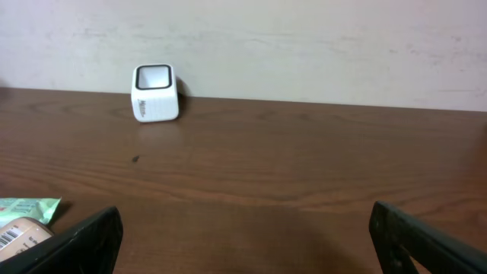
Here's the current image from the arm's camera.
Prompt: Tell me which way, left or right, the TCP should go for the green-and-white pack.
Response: left

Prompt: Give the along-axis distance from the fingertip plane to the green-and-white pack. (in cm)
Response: 14.4 cm

